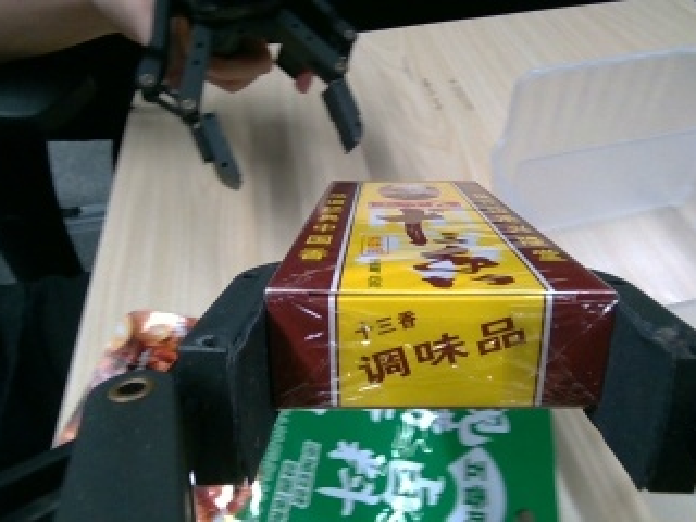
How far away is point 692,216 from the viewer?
289 mm

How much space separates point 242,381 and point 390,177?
0.291 metres

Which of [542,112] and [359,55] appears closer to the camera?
[542,112]

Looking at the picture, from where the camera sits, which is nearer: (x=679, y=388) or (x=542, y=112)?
(x=679, y=388)

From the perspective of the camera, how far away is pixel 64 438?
0.774 feet

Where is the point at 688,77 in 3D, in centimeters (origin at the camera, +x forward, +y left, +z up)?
(26.5, -20.2, 10.9)

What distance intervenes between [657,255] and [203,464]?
0.985 ft

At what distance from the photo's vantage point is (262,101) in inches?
16.70

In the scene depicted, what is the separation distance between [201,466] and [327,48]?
0.838ft

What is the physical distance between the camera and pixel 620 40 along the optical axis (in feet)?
1.491

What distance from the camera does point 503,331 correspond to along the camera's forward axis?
0.076 m

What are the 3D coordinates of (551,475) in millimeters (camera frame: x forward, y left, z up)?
(195, -87, -92)

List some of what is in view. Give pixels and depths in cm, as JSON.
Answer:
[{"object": "yellow-and-maroon seasoning box", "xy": [438, 294], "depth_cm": 7.5}]

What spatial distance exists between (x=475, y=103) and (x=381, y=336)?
0.370m

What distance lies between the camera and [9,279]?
1238mm

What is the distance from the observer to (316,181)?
0.348 meters

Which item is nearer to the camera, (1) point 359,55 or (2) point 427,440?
(2) point 427,440

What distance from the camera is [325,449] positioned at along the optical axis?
209mm
